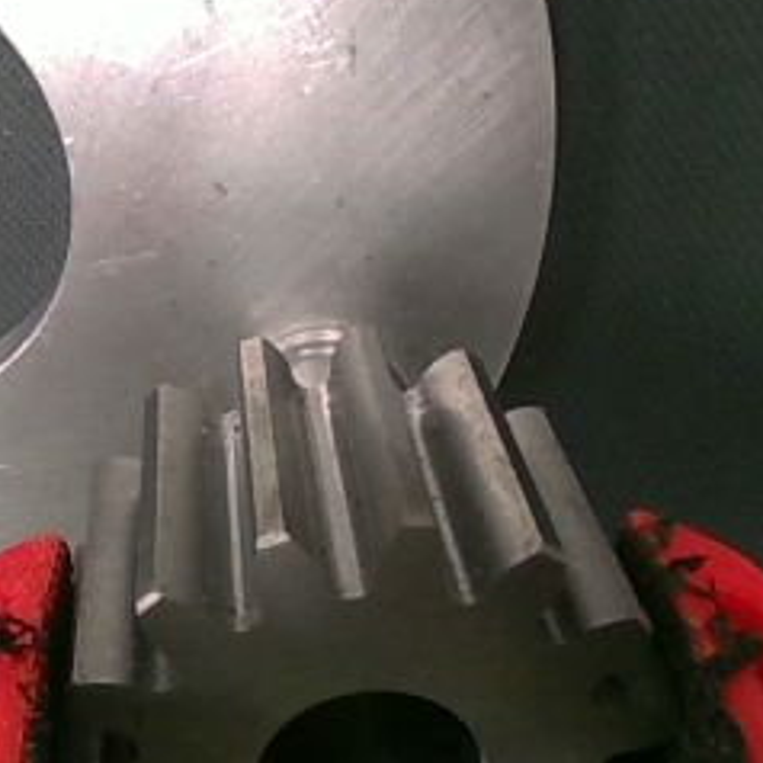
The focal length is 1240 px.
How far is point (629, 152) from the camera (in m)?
0.113
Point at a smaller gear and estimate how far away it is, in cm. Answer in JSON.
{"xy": [357, 722], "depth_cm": 9.2}
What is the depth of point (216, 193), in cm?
11.4
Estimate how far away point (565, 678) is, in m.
0.081
